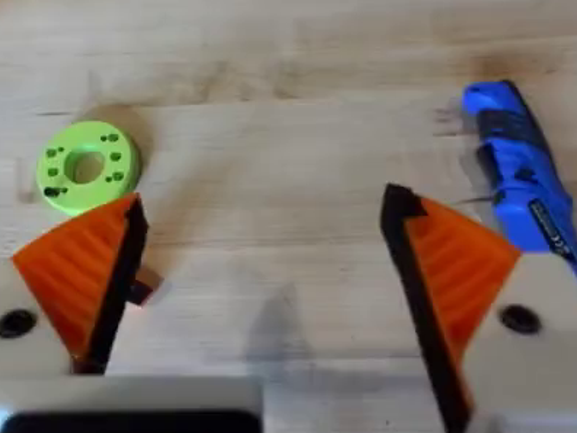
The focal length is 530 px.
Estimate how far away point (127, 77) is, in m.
0.531
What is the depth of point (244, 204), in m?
0.468
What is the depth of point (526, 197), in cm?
40.0
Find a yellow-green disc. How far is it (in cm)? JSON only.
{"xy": [92, 143], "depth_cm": 48.7}
